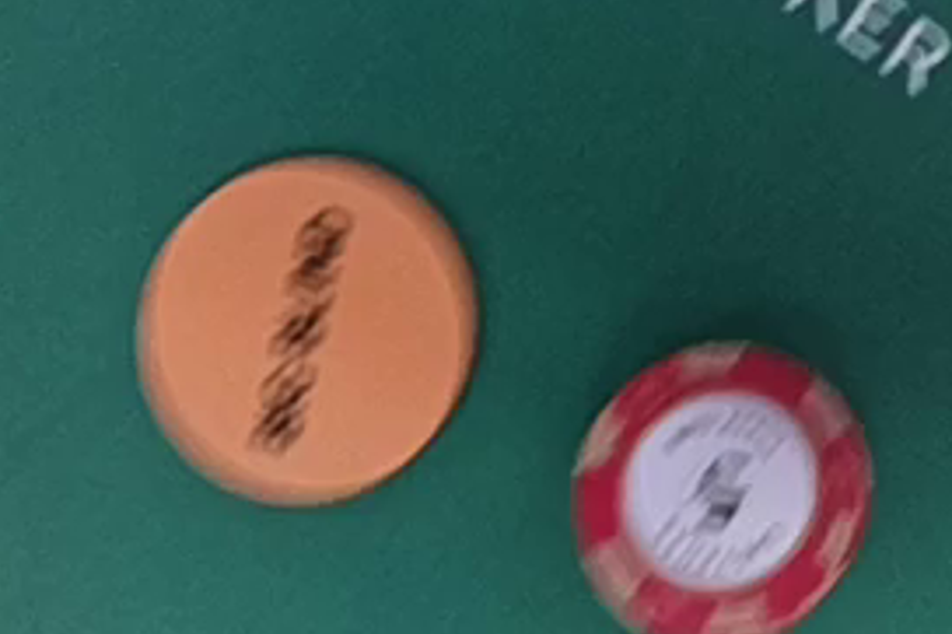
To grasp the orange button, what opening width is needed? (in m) 0.053
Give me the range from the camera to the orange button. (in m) 0.174
